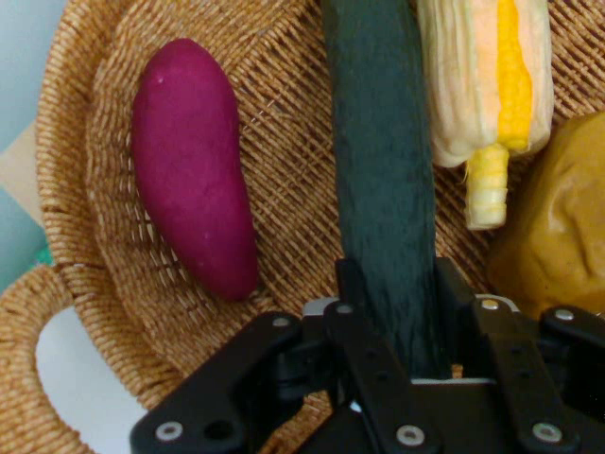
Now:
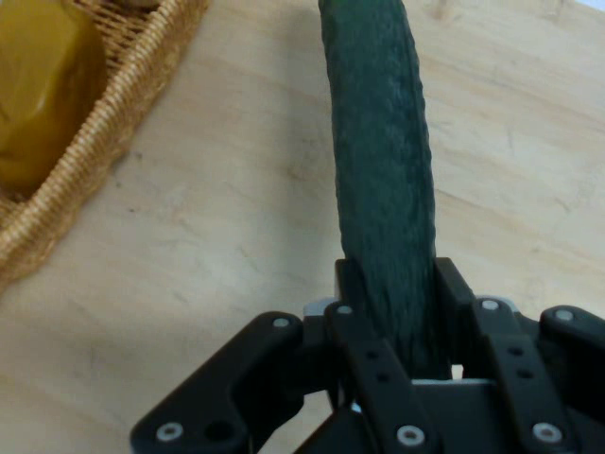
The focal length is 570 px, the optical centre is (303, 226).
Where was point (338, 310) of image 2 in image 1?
on the gripper
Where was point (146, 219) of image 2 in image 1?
out of view
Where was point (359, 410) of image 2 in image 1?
on the gripper
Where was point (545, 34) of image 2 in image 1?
out of view
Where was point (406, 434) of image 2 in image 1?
on the gripper
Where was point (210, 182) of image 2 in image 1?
out of view
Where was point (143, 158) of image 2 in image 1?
out of view
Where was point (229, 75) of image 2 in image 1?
out of view
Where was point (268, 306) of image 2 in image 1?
out of view
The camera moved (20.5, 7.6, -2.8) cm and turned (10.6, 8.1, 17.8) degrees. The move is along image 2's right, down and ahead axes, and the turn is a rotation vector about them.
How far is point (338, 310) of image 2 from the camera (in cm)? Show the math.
Match in image 1: it moves with the camera, so can't triangulate
Estimated depth ≈ 14.7 cm
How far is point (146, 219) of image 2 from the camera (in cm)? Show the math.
Match in image 1: out of view, so can't triangulate
Estimated depth ≈ 29.3 cm
